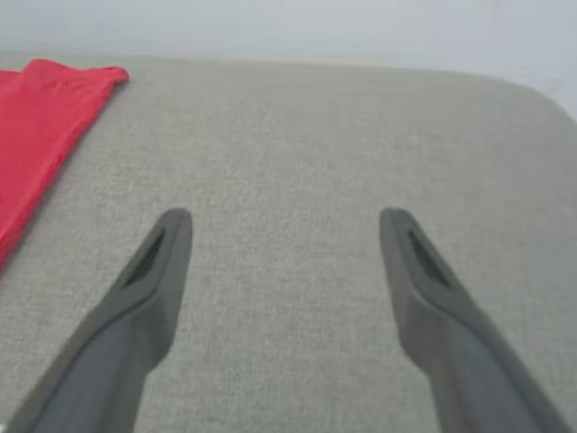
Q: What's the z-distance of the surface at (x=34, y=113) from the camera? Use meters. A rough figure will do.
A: 0.35
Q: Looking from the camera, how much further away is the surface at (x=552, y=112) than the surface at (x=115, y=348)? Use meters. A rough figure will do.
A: 0.34
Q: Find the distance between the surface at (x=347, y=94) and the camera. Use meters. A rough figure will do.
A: 0.40
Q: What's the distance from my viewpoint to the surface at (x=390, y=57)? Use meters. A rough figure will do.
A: 0.63
